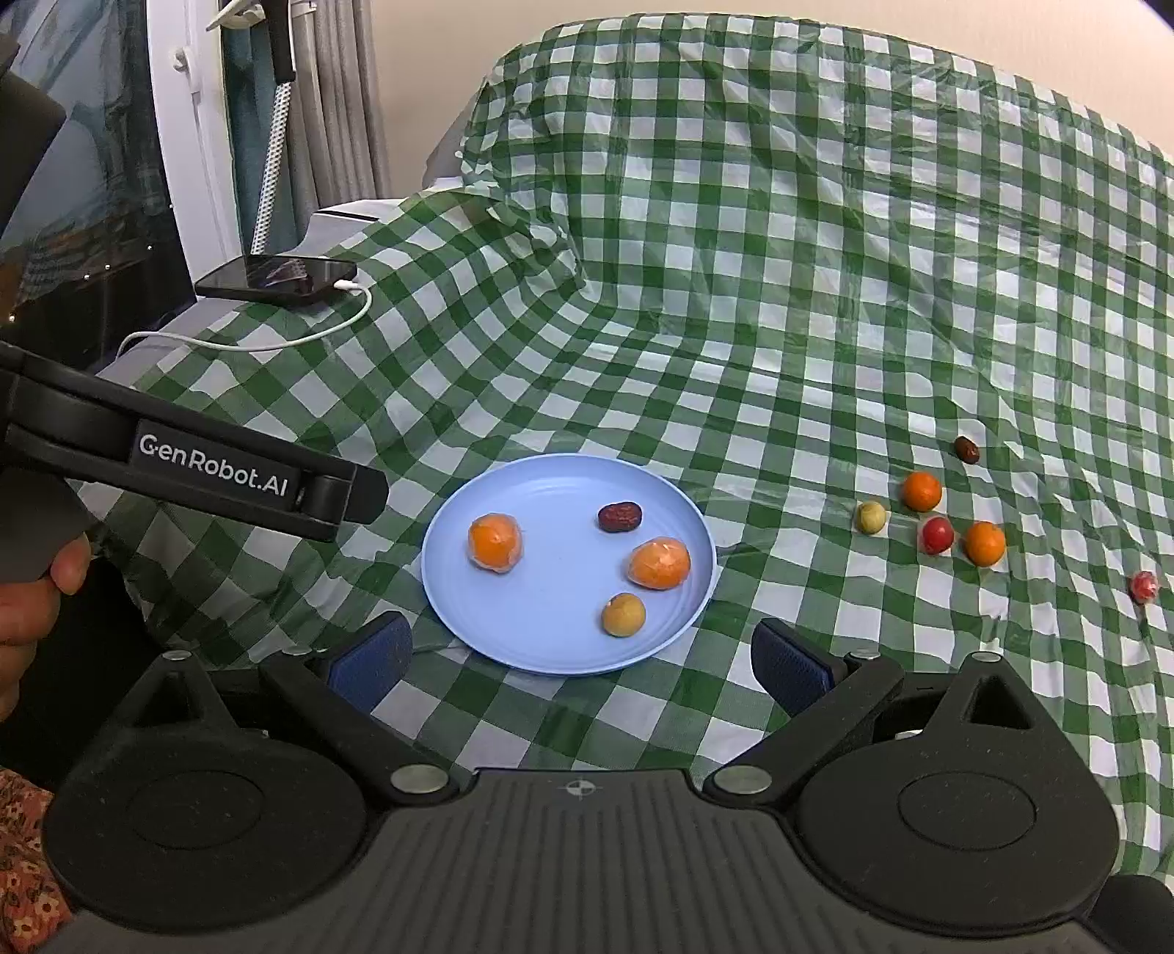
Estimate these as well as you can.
Query: From the camera's perspective, is 'to the right of the plastic-wrapped orange at 658,564' a wrong description of where the red fruit at 935,531 is?
Result: no
Query: If the robot pushed the red fruit at 935,531 sideways toward the yellowish fruit at 621,617, would it push to the left or right, as seen by the camera?
Result: left
